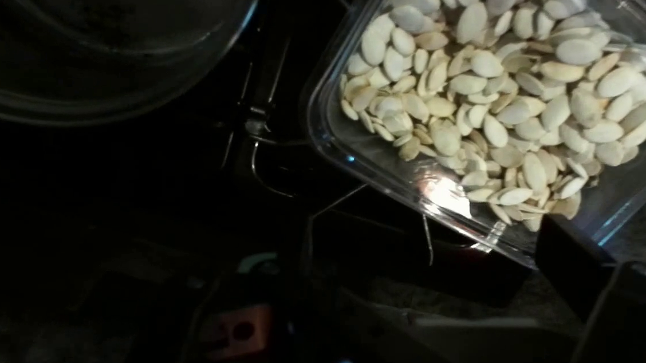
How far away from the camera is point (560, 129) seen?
0.223m

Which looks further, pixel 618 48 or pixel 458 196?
pixel 458 196

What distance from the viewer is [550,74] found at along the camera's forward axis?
0.206 meters

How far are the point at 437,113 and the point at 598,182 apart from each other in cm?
10.1

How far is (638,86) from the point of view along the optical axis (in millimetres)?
204

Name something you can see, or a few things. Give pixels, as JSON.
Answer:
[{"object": "clear container", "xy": [386, 163]}]

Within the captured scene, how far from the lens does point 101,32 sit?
0.800ft

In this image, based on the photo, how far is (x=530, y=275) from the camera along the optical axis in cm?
39.1

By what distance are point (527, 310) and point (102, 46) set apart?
432 millimetres

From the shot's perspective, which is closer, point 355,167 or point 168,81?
point 168,81

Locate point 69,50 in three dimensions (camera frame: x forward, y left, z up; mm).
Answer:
(239, 139, 72)

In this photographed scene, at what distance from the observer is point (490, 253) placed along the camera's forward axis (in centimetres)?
37.6

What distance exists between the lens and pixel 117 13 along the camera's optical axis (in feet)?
0.790

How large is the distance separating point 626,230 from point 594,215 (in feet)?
0.627

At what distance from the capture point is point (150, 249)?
14.53 inches

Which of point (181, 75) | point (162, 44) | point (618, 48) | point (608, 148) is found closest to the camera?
point (181, 75)

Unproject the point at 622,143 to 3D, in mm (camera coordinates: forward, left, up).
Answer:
(218, -161, 20)

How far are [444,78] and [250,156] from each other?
0.158m
